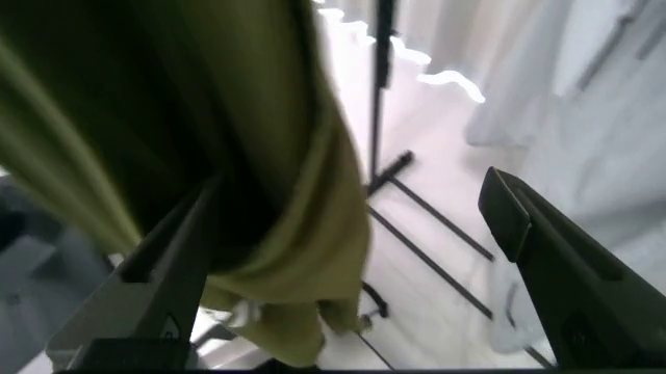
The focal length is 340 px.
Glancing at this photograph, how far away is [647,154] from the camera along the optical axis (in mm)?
316

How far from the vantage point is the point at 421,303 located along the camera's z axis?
0.972 m

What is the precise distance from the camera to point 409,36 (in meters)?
1.470

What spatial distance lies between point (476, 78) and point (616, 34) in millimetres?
1060

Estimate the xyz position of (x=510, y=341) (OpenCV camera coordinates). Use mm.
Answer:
(347, 301, 642)

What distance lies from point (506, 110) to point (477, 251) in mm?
491

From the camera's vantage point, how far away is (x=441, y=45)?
4.384 feet

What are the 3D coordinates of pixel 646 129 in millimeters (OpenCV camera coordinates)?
(309, -57, 324)

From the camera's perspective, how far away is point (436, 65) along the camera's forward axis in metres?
1.416

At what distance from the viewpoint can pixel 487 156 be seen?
4.052ft

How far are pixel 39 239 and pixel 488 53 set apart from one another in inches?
54.76

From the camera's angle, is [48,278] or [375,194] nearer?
[48,278]

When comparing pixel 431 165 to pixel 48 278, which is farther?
pixel 431 165

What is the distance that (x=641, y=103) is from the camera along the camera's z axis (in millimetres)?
341

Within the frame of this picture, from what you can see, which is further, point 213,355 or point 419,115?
point 419,115

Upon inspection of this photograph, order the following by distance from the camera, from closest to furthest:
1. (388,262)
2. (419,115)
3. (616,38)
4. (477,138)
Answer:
(616,38)
(477,138)
(388,262)
(419,115)

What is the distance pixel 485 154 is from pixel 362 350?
0.876 metres

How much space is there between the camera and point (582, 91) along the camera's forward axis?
438 mm

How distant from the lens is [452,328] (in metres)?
0.930

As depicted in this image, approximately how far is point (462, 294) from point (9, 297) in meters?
0.978

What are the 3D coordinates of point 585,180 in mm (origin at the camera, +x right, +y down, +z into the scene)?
(317, -8, 413)

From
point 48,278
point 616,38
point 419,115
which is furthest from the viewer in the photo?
point 419,115

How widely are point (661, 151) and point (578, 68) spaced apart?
0.199 metres
